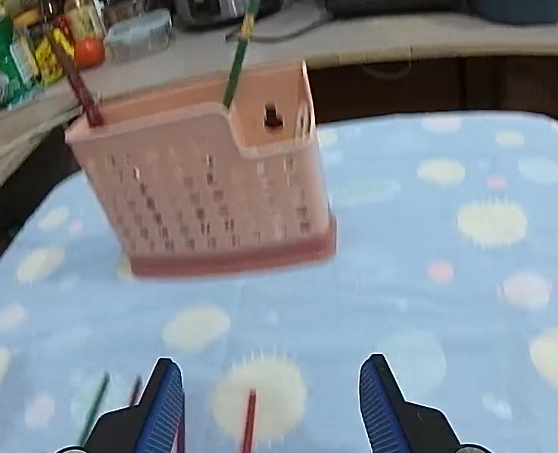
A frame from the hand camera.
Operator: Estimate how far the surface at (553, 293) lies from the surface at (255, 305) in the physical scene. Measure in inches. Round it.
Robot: Just about 9 in.
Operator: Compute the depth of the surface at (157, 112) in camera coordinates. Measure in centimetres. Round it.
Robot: About 37 cm.
